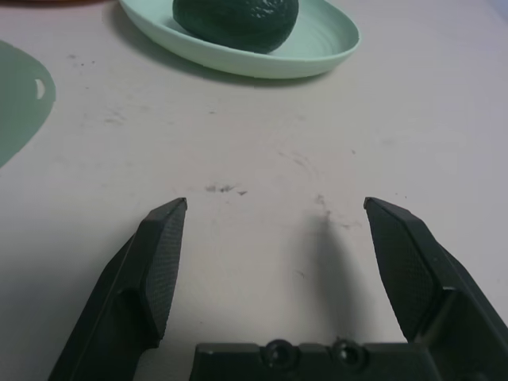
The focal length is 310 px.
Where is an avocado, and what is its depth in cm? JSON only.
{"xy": [236, 21], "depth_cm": 19.3}
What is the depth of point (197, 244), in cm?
12.6
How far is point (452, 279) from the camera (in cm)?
7.8
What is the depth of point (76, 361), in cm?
6.2
